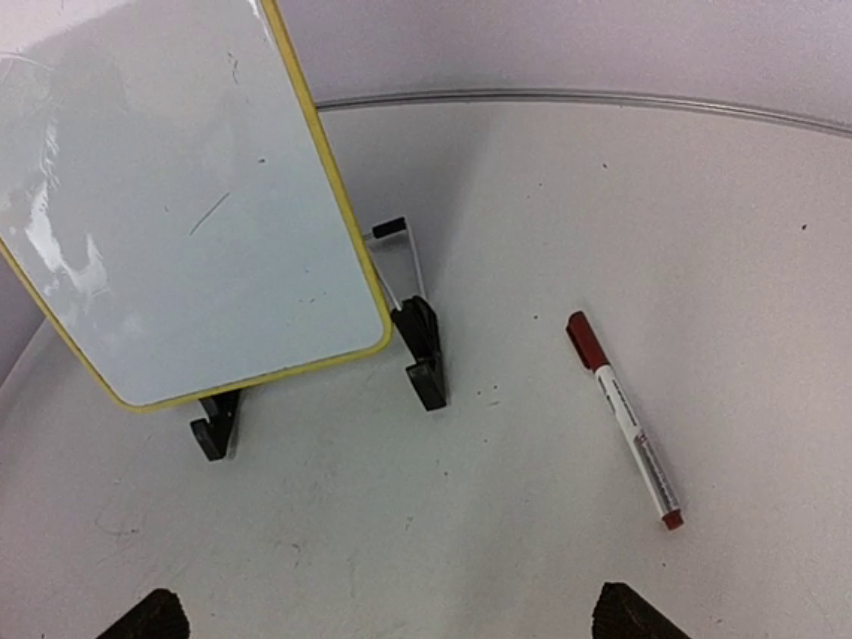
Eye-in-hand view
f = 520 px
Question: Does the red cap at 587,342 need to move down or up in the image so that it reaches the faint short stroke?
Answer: Up.

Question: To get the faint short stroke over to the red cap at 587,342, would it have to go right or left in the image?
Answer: Right.

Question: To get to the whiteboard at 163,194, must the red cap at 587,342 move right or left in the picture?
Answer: Left.

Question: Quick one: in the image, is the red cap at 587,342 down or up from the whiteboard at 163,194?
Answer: Down.

